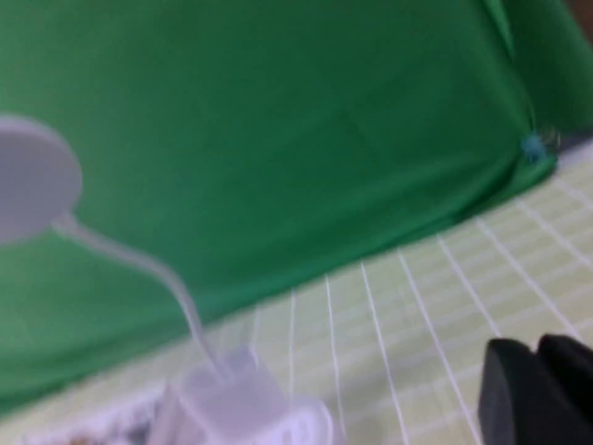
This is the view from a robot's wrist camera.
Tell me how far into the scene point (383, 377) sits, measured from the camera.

0.480 m

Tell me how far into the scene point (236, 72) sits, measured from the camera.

0.613 m

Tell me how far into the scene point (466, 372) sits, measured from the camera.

0.434 m

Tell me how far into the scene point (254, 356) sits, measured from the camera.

0.439 m

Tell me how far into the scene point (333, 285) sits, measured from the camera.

0.683 m

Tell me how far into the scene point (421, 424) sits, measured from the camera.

0.409 m

